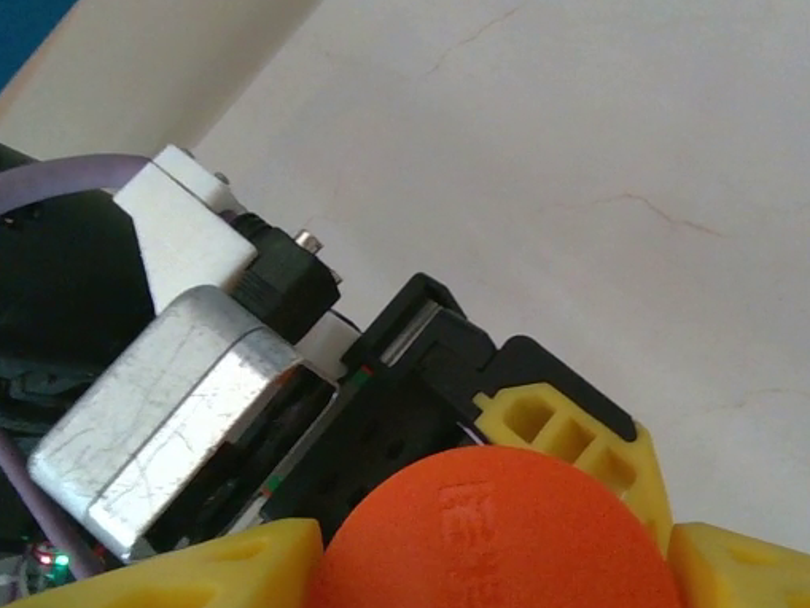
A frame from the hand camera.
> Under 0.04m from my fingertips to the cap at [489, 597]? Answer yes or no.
yes
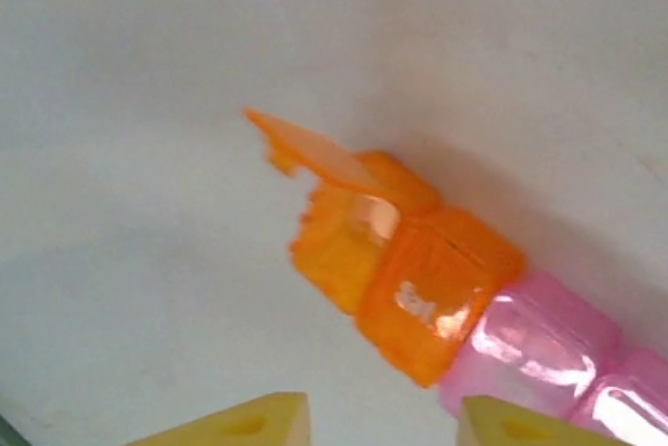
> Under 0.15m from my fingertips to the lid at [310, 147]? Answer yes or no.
yes
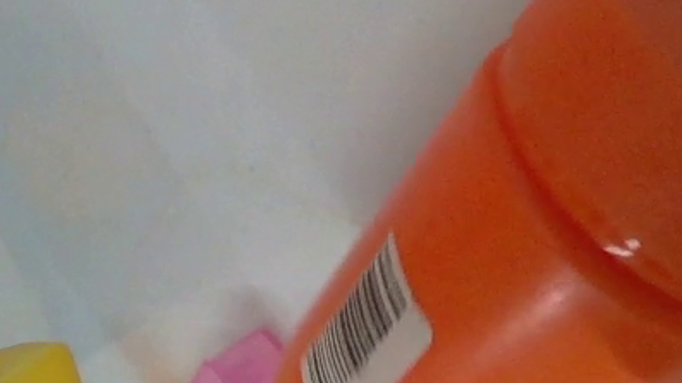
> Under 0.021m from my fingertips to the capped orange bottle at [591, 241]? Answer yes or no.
no
